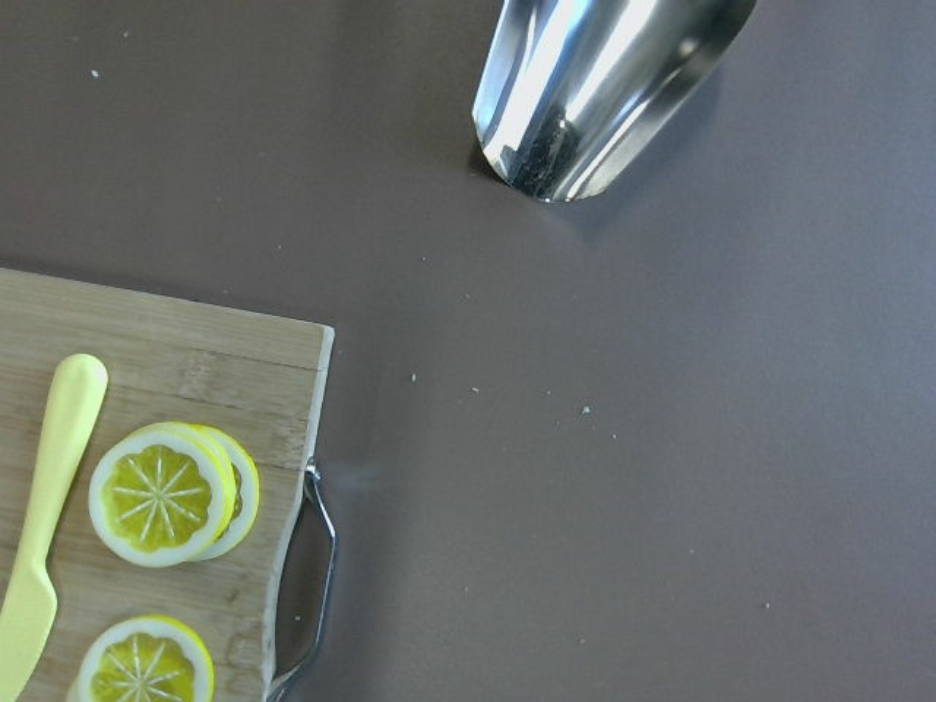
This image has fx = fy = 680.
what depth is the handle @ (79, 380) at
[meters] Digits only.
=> 0.29
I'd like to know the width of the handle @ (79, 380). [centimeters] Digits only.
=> 2
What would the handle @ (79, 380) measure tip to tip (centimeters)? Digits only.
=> 9
